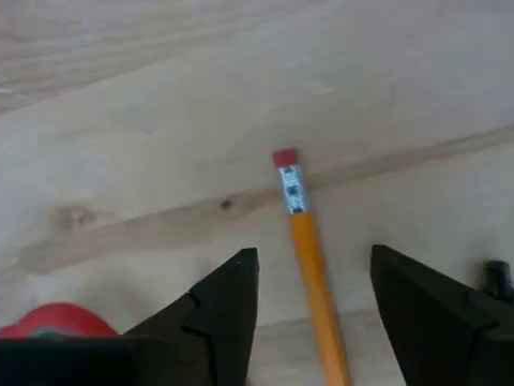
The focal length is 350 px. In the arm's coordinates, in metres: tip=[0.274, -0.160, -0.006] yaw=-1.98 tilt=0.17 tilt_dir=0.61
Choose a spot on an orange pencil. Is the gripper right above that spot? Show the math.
Orange pencil: at (304, 231)
Where the gripper would land: (312, 257)
Gap right in the picture ≈ -0.003 m
Gap up in the picture ≈ 0.010 m
Picture right, in the arm's axes = (cos(yaw), sin(yaw)) = (cos(-1.98), sin(-1.98)) = (-0.398, -0.917)
Picture up, in the arm's axes = (-sin(yaw), cos(yaw)) = (0.917, -0.398)
Move = gap right × picture right + gap up × picture up = -0.003 × (-0.398, -0.917) + 0.010 × (0.917, -0.398) = (0.010, -0.001) m
New position = tip + move = (0.274, -0.160) + (0.010, -0.001) = (0.284, -0.161) m
Distance to move = √(0.010² + (-0.001)²) = 0.010 m
Lined up (within 0.02 m)? 0.010 < 0.02, so yes
